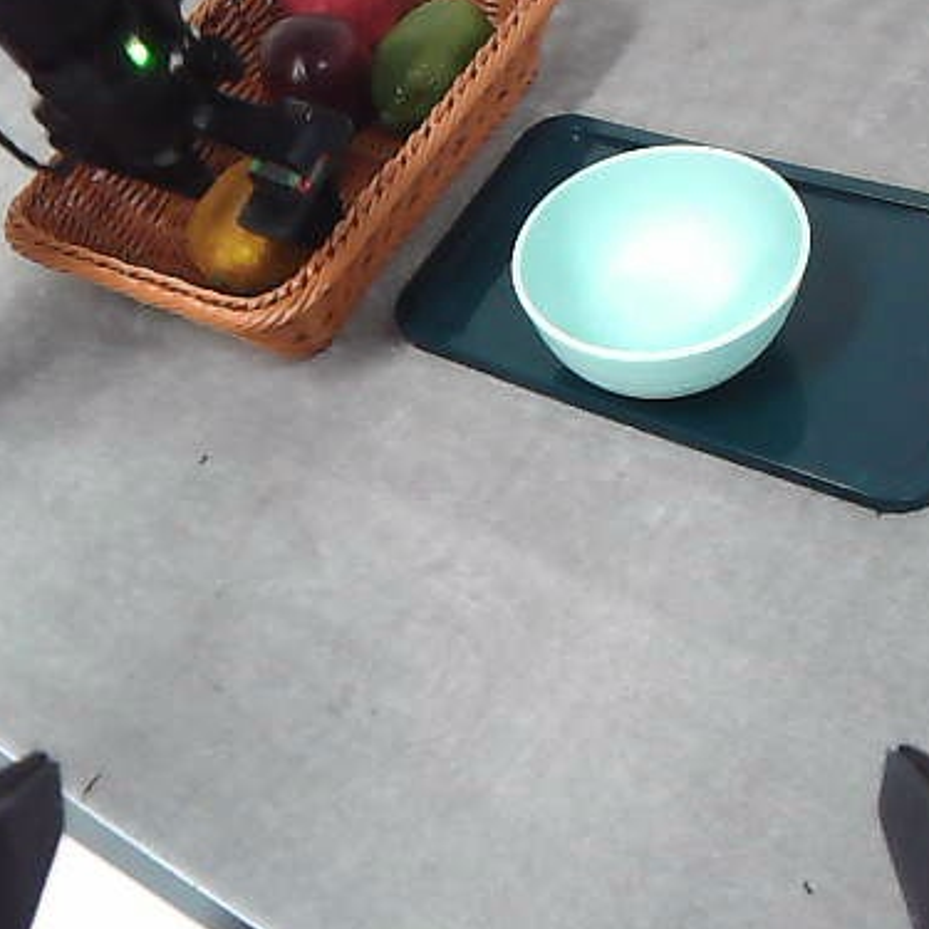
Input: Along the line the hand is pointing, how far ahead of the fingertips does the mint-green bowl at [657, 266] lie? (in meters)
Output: 0.41
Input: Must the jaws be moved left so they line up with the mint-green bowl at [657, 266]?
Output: no
